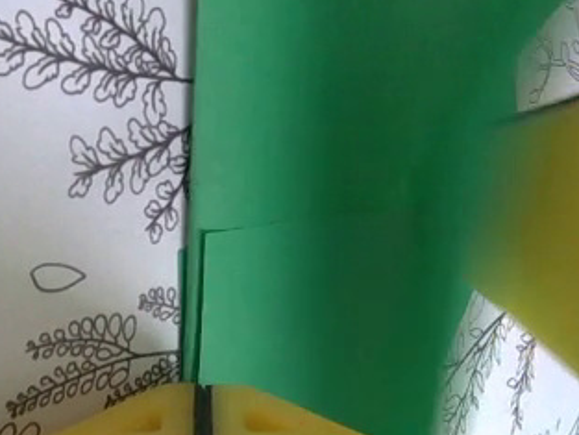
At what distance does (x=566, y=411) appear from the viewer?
0.204m

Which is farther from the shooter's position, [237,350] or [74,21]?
[237,350]

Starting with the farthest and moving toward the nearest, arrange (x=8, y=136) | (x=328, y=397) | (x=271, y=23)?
(x=328, y=397)
(x=271, y=23)
(x=8, y=136)

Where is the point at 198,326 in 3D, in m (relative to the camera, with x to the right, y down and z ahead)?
(-0.012, 0.015, 0.098)

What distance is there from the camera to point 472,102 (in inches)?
5.82

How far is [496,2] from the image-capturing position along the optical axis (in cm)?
15.1

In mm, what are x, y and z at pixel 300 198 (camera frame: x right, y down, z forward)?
(1, -3, 110)

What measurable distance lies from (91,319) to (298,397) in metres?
0.042

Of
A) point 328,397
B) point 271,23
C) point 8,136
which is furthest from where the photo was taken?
point 328,397

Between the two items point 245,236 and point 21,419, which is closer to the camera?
point 21,419

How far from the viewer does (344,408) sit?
0.411 feet

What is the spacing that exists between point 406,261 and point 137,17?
70 millimetres

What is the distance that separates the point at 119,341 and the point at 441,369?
0.263 feet

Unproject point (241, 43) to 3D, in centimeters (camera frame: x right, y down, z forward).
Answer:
(-0.7, -2.4, 9.7)

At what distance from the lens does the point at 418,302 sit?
0.139m

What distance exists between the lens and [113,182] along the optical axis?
0.279 feet

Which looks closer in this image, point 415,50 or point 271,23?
point 271,23

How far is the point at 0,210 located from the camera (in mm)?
74

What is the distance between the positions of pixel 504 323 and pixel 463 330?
0.019 m

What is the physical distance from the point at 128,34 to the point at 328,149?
0.132 ft

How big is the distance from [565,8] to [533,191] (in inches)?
4.21

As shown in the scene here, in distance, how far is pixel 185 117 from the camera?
0.093 m

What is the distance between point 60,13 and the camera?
0.077 metres
